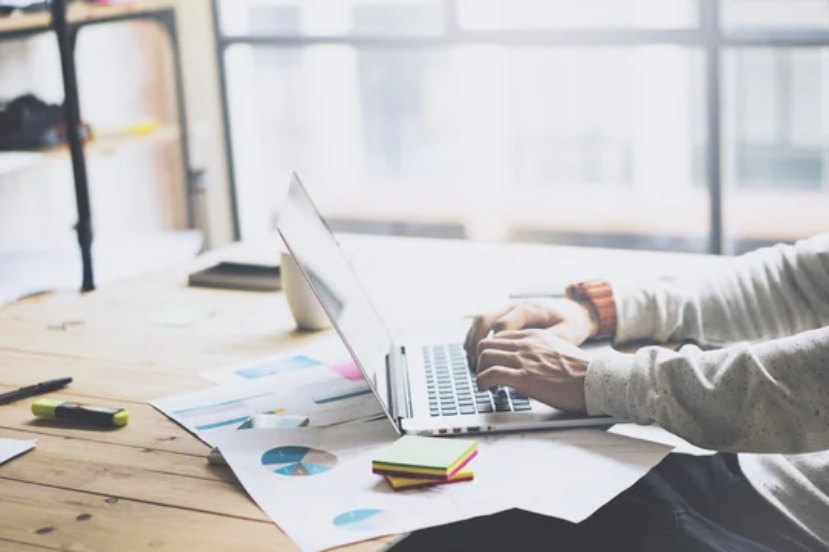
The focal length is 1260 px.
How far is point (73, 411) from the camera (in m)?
1.48
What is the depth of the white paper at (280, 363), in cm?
164.9
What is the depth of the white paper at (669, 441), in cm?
137.1
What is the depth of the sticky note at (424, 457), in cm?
126.2
